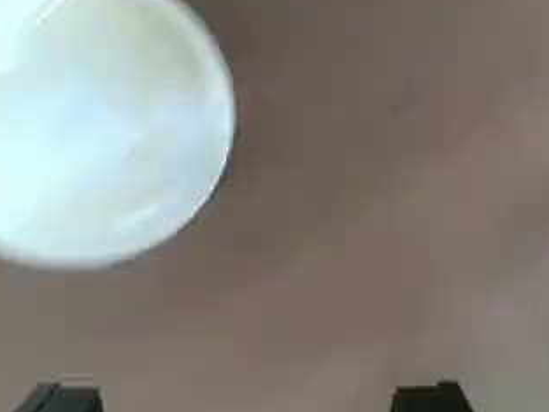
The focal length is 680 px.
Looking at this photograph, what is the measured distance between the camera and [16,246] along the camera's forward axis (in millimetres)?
420

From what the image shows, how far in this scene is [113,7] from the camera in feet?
1.211

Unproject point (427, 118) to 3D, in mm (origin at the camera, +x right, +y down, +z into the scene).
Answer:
(103, -59, 454)

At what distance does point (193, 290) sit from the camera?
483mm

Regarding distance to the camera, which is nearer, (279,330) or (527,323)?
(279,330)

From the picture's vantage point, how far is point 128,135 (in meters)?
0.416

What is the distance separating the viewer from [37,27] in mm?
372

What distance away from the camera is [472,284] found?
1.746 feet

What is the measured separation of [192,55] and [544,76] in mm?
242

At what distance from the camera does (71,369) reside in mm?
493

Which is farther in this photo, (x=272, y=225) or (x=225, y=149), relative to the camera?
(x=272, y=225)

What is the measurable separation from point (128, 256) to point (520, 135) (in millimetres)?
285

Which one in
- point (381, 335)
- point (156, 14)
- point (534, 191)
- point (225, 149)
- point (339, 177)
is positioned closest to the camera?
point (156, 14)

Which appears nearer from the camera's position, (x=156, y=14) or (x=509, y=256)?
(x=156, y=14)

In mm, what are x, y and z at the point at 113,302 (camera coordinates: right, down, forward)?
(-111, 66, 474)

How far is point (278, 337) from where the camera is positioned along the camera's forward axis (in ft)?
1.697

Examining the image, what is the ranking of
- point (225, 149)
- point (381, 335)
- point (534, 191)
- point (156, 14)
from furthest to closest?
1. point (381, 335)
2. point (534, 191)
3. point (225, 149)
4. point (156, 14)

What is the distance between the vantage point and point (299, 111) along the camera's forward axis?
0.434m

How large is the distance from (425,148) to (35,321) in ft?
0.958

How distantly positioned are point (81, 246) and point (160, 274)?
6.5 cm

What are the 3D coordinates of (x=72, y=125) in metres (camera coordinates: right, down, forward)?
(-0.120, -0.049, 0.407)

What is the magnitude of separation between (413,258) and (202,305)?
0.159 meters

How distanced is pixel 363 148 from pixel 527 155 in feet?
0.413
